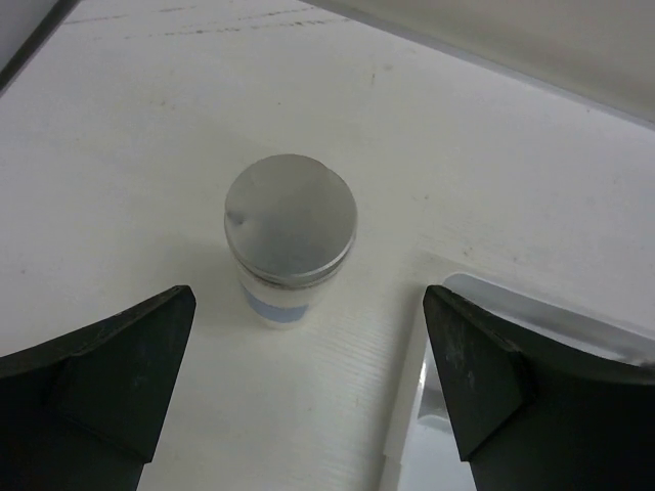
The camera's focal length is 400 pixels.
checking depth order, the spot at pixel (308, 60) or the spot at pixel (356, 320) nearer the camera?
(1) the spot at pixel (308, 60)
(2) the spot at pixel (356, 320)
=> (2)
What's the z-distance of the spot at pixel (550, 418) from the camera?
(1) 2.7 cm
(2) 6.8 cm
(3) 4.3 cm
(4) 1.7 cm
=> (2)
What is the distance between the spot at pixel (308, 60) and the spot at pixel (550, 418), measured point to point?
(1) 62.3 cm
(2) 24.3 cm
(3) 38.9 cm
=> (3)
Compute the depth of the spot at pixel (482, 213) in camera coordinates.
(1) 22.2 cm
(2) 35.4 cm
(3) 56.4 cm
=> (2)
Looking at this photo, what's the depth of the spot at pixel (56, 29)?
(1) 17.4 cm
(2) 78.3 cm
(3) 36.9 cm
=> (3)
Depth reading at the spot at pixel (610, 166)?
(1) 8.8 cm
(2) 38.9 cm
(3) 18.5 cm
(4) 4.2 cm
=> (2)
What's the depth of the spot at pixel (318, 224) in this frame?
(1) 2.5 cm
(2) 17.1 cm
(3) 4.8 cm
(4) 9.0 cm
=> (2)
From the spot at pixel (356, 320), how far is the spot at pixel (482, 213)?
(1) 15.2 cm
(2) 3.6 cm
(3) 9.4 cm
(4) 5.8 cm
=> (1)
